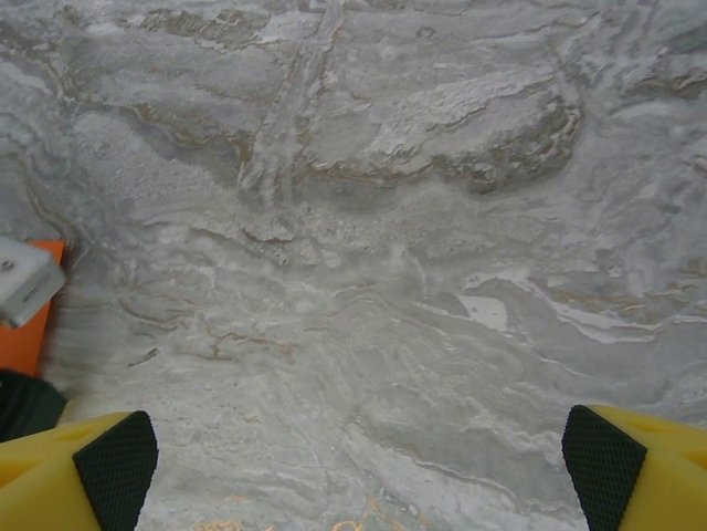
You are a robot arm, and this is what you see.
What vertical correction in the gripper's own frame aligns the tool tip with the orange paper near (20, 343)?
The gripper should go 0.109 meters down.
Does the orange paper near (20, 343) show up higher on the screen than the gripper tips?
Yes.
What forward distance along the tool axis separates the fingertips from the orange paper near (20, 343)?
The orange paper is 0.186 meters ahead.
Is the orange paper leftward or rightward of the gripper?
Left, no doubt.
